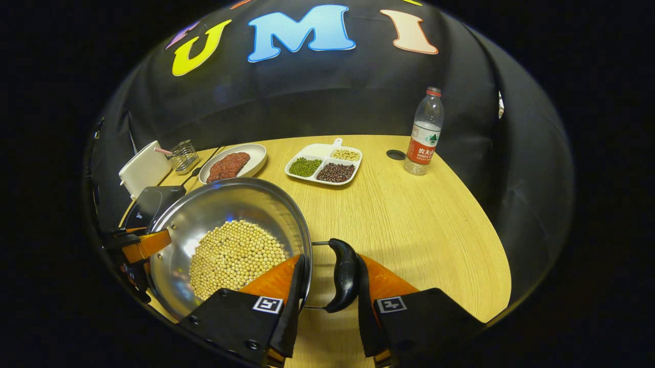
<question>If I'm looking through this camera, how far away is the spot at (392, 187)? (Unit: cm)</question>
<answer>The spot at (392, 187) appears at a camera distance of 33.2 centimeters.</answer>
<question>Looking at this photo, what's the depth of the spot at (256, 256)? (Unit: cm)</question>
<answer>Seen from the camera, the spot at (256, 256) lies at a depth of 18.8 centimeters.</answer>
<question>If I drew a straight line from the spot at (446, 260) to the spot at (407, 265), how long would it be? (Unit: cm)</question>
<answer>As the crow flies, the spot at (446, 260) to the spot at (407, 265) is 7.0 centimeters.</answer>
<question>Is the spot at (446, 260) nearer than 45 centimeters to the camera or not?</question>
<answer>yes</answer>
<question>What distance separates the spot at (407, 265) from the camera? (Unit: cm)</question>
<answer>The spot at (407, 265) has a depth from the camera of 19.3 centimeters.</answer>
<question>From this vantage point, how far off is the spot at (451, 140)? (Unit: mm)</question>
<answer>The spot at (451, 140) has a depth from the camera of 531 millimeters.</answer>
